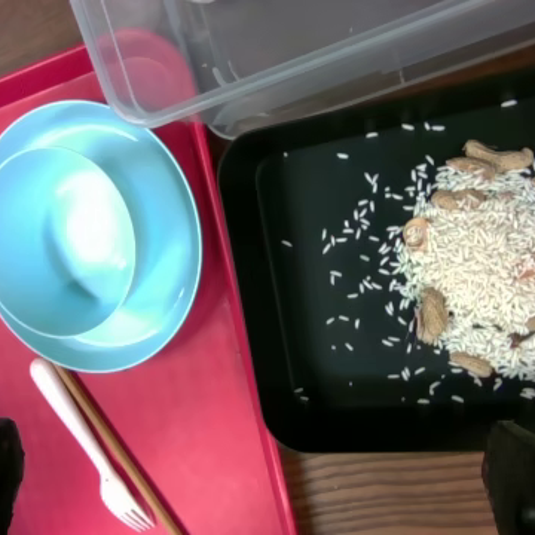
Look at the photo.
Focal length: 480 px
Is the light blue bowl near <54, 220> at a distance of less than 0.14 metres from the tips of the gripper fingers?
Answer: No.
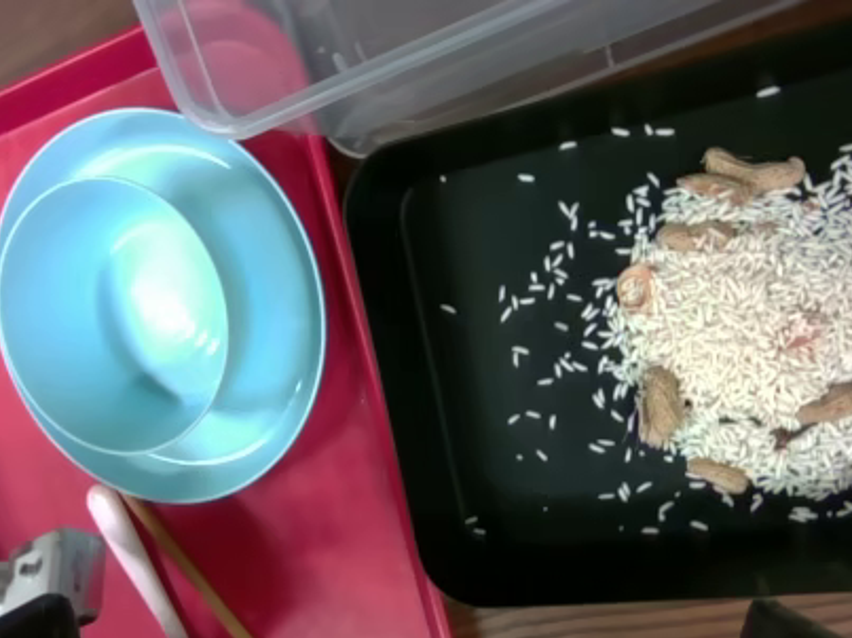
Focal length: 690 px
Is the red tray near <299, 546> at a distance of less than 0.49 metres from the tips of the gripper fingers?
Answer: Yes.
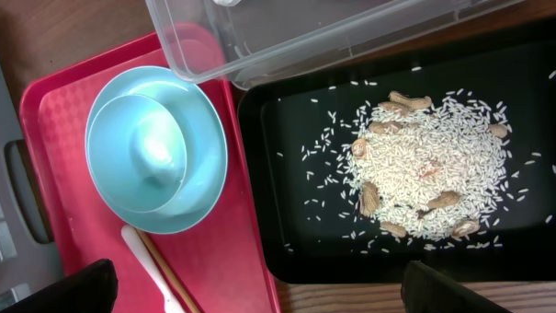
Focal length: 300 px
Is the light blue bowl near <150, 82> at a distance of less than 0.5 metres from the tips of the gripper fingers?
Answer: Yes.
